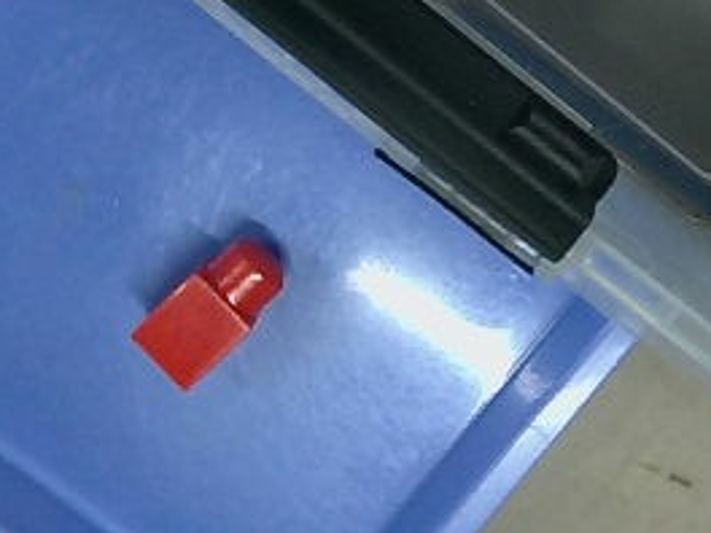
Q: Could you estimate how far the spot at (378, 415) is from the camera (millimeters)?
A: Roughly 521 millimeters.
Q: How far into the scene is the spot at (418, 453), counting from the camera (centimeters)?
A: Roughly 52.3 centimeters.
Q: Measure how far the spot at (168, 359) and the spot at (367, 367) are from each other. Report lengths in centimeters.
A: Roughly 8.0 centimeters.
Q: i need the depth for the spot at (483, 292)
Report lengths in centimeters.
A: Roughly 50.4 centimeters.
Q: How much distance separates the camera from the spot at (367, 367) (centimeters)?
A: Roughly 51.7 centimeters.
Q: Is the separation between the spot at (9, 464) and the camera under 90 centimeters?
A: Yes.
